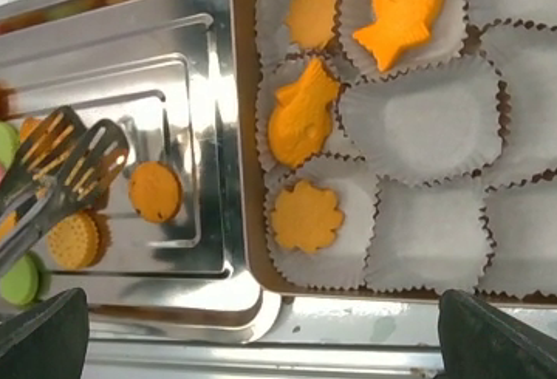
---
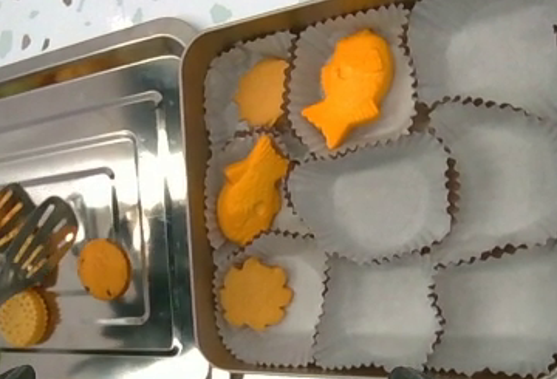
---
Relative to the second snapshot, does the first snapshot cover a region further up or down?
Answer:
Down
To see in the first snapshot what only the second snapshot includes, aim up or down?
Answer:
Up
